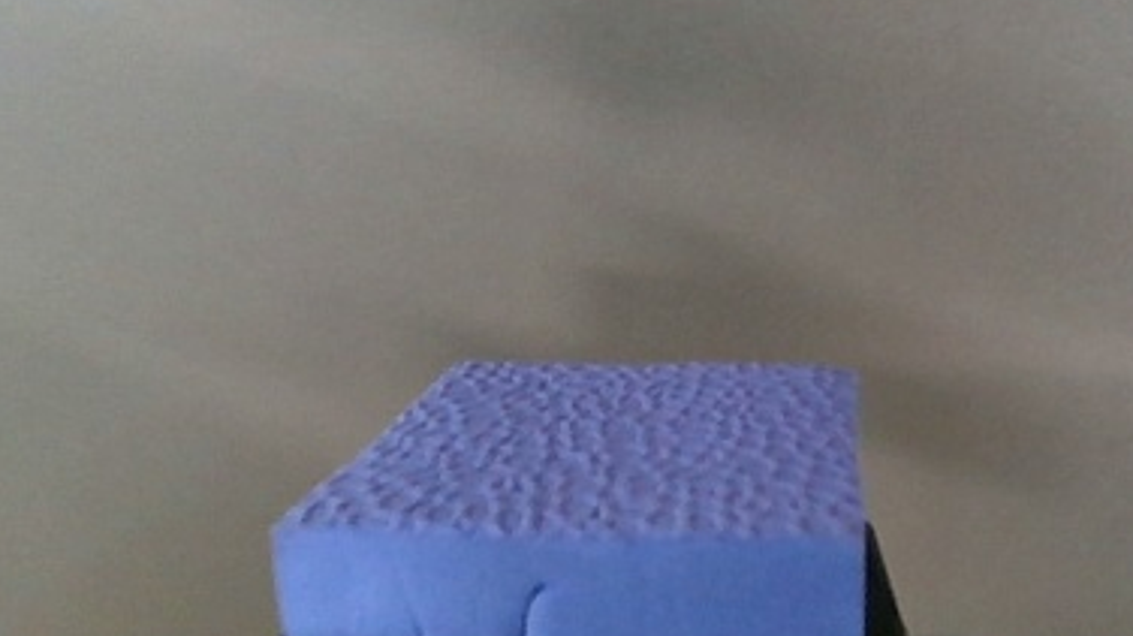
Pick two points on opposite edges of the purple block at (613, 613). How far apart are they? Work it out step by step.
Physical size ≈ 5.6 cm
Edges: (281, 613), (863, 613)
Apparent size = 863 - 281 = 582 px
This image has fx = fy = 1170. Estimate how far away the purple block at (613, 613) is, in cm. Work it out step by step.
Depth = focal length × physical size / apparent size = 1170 × 5.6 / 582 = 11.3 cm
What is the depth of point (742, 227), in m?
0.239
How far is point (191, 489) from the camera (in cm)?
30.1
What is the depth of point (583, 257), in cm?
25.2
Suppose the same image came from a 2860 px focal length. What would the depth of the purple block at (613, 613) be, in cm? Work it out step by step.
Depth = focal length × physical size / apparent size = 2860 × 5.6 / 582 = 27.5 cm
